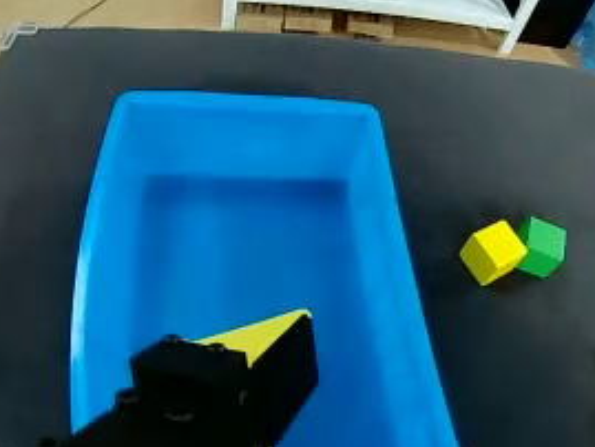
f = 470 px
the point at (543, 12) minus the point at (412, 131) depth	118.4 cm.
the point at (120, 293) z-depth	26.2 cm.
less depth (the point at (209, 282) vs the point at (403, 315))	The point at (403, 315).
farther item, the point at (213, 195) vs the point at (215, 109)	The point at (213, 195).
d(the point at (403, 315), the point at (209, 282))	12.6 cm.
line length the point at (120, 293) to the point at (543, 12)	191.1 cm.
